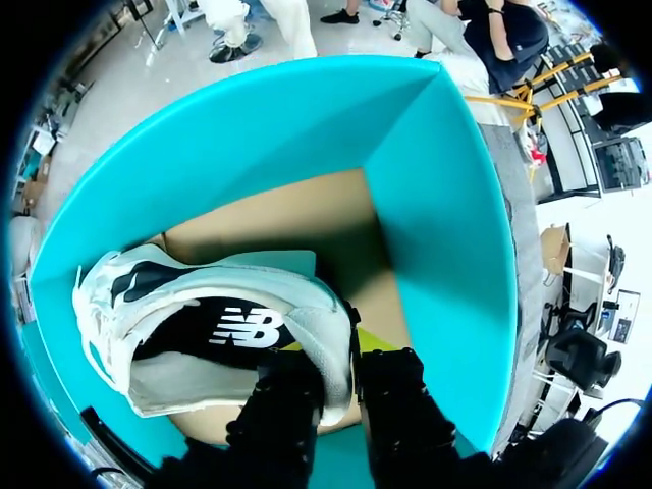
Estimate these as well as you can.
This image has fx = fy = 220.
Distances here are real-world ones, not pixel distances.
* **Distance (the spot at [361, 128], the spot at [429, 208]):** 6.3 centimeters
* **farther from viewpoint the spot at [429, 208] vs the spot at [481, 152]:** the spot at [429, 208]
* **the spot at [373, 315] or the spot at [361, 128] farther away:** the spot at [373, 315]
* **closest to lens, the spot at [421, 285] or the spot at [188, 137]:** the spot at [188, 137]
